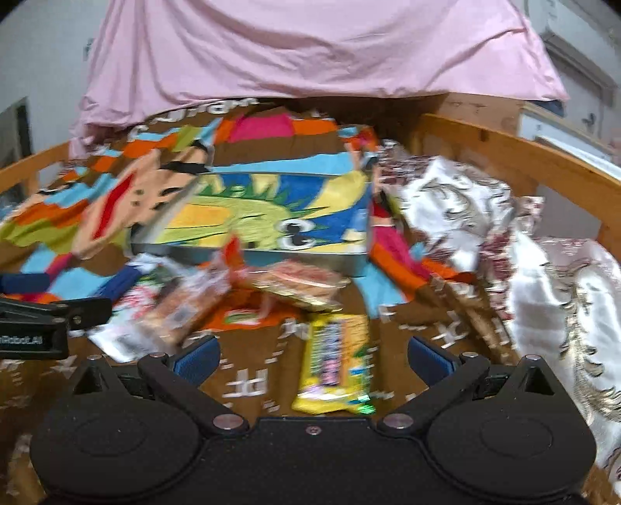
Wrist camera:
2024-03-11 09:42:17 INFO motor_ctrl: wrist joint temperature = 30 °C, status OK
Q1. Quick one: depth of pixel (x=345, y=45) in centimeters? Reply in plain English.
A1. Close to 56.0 cm.

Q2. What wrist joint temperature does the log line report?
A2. 30 °C

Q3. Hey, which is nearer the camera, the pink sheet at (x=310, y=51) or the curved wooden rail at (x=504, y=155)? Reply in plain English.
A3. I'd say the curved wooden rail.

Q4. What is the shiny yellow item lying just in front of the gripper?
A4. It is a packet that looks like a snack or sweet wrapper.

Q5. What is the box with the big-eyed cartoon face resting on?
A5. It is resting on a colourful patterned bed cover.

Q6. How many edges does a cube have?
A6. Twelve edges

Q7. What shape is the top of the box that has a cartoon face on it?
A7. The top of the box is rectangular.

